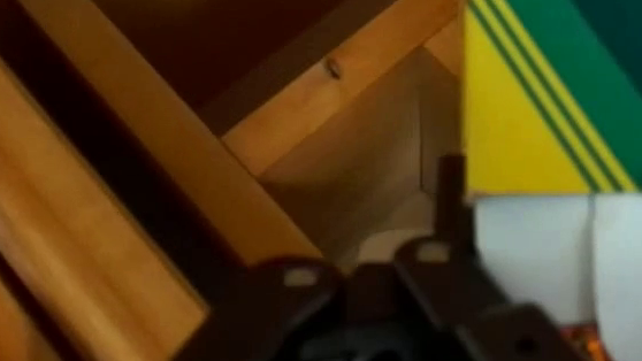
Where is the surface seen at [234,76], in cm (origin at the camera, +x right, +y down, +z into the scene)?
(-4.1, -5.1, 42.1)

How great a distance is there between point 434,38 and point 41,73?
13.9cm

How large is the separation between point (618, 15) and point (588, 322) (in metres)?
0.050

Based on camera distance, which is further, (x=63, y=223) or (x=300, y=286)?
(x=63, y=223)

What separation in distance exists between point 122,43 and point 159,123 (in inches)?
1.27

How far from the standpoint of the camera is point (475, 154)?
0.129m

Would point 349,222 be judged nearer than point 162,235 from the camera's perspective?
No

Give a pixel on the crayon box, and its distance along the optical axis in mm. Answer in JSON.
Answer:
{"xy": [634, 7], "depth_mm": 130}

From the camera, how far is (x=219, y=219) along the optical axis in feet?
0.846

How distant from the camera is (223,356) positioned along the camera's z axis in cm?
10.4

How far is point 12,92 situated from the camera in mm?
213

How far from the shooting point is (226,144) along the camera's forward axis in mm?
268

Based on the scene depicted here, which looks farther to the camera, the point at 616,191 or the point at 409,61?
the point at 409,61

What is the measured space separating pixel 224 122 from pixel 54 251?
0.219 meters

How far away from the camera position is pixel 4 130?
0.208 meters

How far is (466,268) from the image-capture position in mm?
120

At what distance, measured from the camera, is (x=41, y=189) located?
0.201 metres

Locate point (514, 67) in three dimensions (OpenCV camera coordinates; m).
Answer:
(0.031, -0.018, 0.132)
